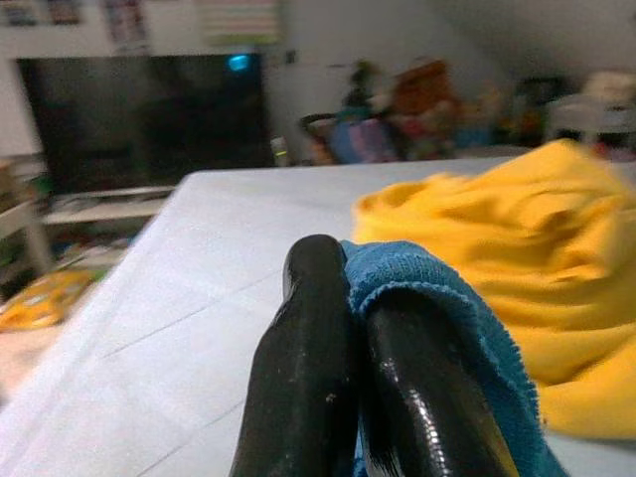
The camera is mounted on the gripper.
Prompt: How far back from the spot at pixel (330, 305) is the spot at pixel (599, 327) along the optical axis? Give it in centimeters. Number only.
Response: 15.2

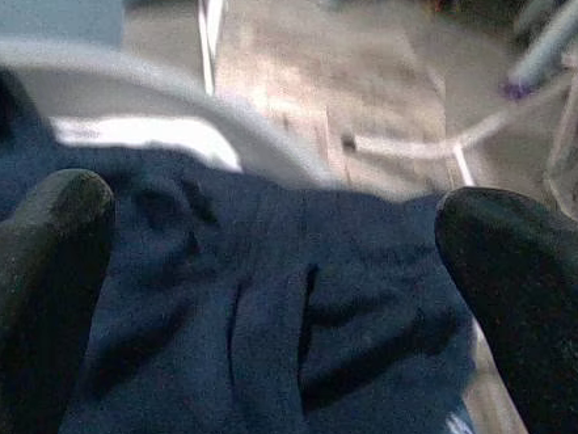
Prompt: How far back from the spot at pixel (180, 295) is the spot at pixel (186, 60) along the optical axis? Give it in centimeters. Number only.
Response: 43.0

